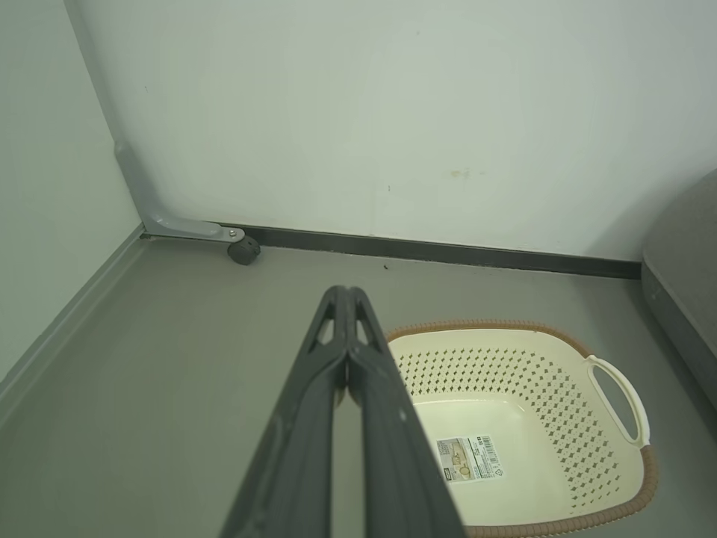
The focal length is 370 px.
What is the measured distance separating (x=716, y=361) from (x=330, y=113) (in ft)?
2.375

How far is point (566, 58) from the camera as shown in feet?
1.845

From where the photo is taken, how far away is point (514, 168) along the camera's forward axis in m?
0.683

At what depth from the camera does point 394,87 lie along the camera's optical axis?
608 millimetres

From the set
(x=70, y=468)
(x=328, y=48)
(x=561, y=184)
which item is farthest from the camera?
(x=561, y=184)

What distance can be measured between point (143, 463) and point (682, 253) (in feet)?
3.003

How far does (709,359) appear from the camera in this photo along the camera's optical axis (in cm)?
55.1

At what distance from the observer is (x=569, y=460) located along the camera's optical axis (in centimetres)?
48.5

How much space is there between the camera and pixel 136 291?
2.306 ft

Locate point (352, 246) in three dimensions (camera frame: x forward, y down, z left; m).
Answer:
(0.818, -0.049, 0.011)

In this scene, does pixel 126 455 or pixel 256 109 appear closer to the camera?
pixel 126 455

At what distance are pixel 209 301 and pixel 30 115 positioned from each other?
0.396m

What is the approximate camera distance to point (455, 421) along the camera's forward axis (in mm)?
549

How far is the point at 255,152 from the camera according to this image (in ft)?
2.271

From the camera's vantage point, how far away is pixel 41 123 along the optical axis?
0.498 metres

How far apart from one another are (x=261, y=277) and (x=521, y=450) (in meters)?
0.558

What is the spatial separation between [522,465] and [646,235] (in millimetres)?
554

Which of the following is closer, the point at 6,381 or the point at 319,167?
the point at 6,381

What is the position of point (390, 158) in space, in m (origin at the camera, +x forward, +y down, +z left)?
(0.685, -0.206, -0.060)

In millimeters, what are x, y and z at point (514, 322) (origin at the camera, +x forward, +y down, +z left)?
(507, 74, -217)

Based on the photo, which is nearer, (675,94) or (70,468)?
(70,468)

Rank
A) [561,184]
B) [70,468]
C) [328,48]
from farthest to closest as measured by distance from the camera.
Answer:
[561,184], [328,48], [70,468]

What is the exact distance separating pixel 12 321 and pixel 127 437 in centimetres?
23.6
